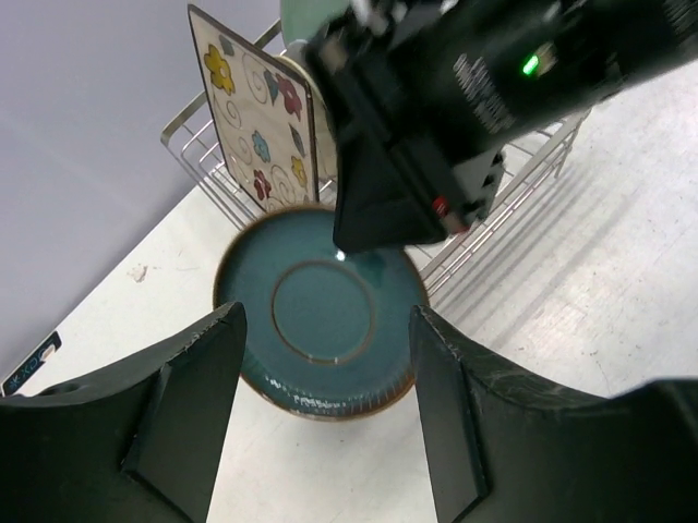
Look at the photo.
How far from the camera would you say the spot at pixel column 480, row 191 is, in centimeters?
18.2 centimeters

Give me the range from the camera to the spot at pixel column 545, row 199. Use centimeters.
43.7 centimeters

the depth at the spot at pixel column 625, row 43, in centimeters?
12.5 centimeters

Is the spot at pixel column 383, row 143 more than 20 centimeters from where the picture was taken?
No

